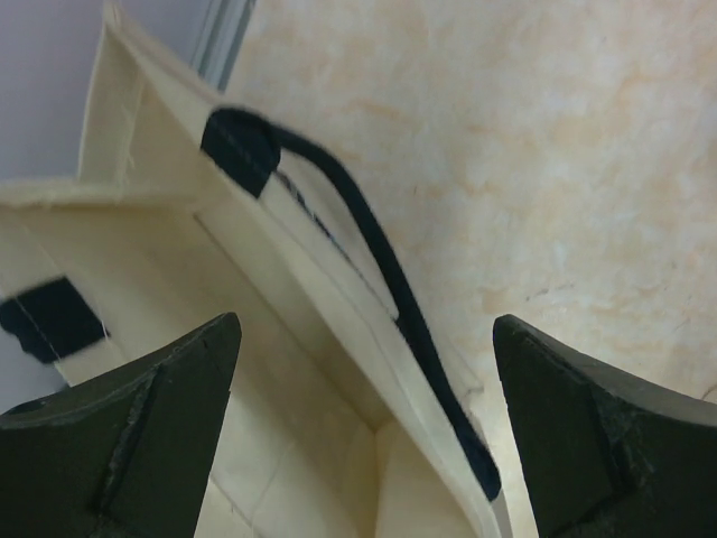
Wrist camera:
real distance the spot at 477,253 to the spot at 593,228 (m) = 0.11
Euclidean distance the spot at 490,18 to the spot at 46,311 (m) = 0.43
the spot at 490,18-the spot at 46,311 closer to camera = spot at 46,311
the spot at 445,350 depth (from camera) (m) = 0.44
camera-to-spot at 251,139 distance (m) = 0.19
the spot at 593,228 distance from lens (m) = 0.43
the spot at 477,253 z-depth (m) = 0.43
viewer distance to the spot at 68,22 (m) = 0.31
